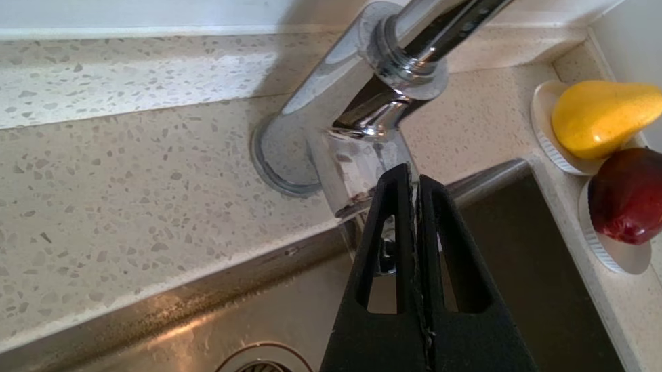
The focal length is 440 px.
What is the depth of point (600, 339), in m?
0.434
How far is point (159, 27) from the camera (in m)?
0.182
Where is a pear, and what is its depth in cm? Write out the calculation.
Location: (604, 112)
Edges: (618, 149), (622, 82)
Size in pixels = sqrt((622 - 618)^2 + (149 - 82)^2) = 67 px
Actual size ≈ 6.4 cm
Distance = focal length * actual size / size in pixels = 440 * 6.4 / 67 = 42.0 cm
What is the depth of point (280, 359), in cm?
43.8
